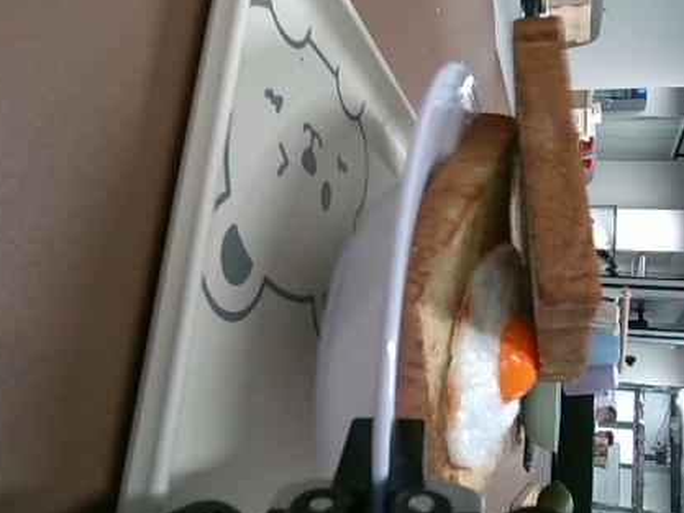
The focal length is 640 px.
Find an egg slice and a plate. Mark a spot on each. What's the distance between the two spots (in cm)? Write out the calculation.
Egg slice: at (492, 371), depth ≈ 20.5 cm
Plate: at (302, 117), depth ≈ 21.0 cm
Difference in the image plane ≈ 10.4 cm
Depth difference = 21.0 - 20.5 = 0.5 cm
Distance = √(difference in the image plane² + depth difference²) = √(10.4² + 0.5²) = 10.4 cm
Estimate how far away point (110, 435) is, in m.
0.133
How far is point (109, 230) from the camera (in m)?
0.131
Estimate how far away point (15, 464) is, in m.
0.110
